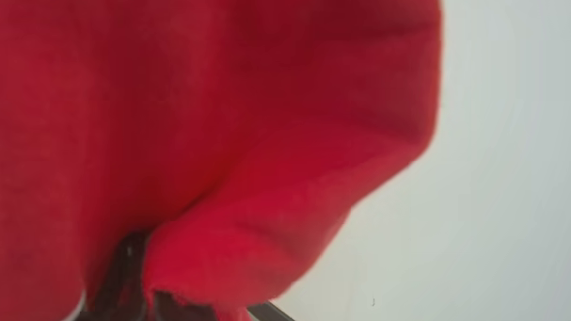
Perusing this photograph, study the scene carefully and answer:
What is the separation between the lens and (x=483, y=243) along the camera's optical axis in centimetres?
47.4

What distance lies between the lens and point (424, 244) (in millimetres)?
520

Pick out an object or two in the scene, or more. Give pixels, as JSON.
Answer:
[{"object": "jersey", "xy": [134, 94]}]

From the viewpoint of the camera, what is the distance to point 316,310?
0.680 metres

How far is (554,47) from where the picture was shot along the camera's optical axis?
39.9 cm

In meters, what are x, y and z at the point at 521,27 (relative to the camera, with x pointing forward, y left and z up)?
(0.412, -0.173, 0.097)

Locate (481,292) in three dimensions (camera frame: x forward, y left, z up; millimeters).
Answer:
(487, -187, -130)

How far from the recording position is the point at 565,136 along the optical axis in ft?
1.336

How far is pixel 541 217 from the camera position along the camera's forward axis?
1.419ft

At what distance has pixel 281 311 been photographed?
74.2cm

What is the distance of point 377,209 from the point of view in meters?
0.556
